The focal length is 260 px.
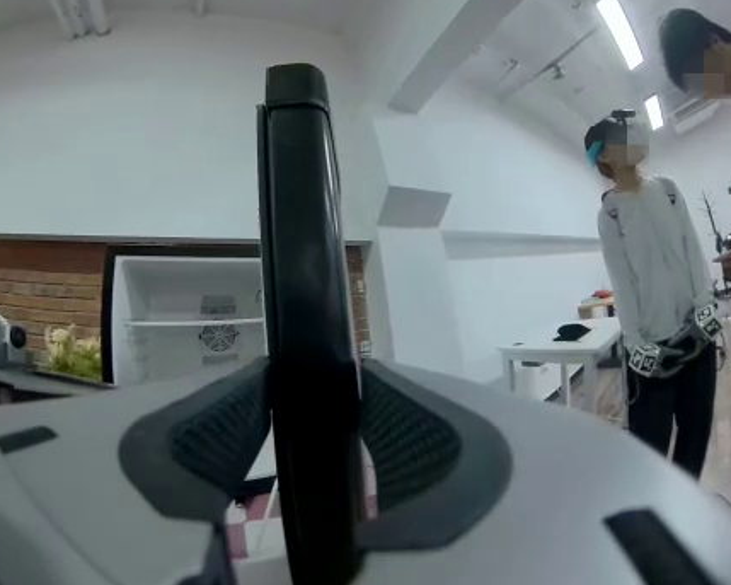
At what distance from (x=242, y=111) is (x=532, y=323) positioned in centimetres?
257.6

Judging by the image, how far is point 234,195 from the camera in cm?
98.3

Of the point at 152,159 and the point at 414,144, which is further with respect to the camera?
the point at 414,144

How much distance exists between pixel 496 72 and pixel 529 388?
2.893 m

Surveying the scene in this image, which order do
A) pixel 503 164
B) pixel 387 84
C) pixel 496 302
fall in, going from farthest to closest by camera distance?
1. pixel 503 164
2. pixel 496 302
3. pixel 387 84

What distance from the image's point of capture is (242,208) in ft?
3.278

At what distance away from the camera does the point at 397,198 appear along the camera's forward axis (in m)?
1.180

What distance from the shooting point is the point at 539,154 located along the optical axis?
2.533m

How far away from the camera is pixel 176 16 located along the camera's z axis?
30.53 inches

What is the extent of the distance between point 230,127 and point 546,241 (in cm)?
285.8

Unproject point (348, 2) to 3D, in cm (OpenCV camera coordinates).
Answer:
(-1.1, -203.8, 113.3)

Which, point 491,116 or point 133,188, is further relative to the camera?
point 491,116

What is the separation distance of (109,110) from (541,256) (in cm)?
335.6

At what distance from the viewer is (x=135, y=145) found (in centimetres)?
74.9

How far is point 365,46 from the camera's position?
3.942 feet

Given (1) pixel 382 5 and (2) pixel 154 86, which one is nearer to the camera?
(2) pixel 154 86

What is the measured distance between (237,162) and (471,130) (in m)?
1.960

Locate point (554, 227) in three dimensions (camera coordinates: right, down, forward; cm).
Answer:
(197.6, -56.6, 239.4)

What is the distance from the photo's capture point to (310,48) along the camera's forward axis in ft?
4.109

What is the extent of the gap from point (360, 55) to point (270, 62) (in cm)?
61.7

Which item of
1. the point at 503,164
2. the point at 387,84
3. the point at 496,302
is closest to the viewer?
the point at 387,84

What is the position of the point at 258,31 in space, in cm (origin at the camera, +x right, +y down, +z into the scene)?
(-65.9, -173.8, 107.0)

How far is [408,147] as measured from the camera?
47.30 inches
